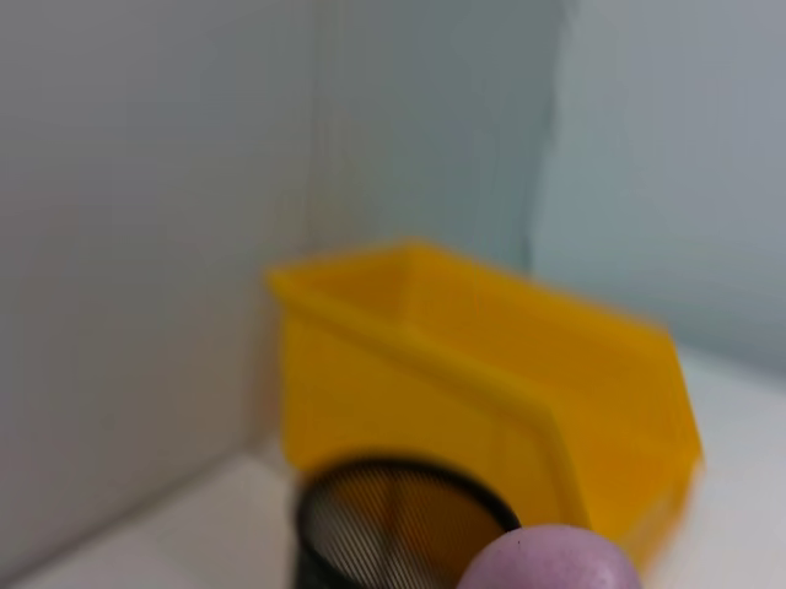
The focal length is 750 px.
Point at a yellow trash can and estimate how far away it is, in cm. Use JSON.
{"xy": [426, 352], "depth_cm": 35.5}
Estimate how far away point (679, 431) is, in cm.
41.8
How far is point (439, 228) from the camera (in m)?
0.637
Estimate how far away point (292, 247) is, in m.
0.467
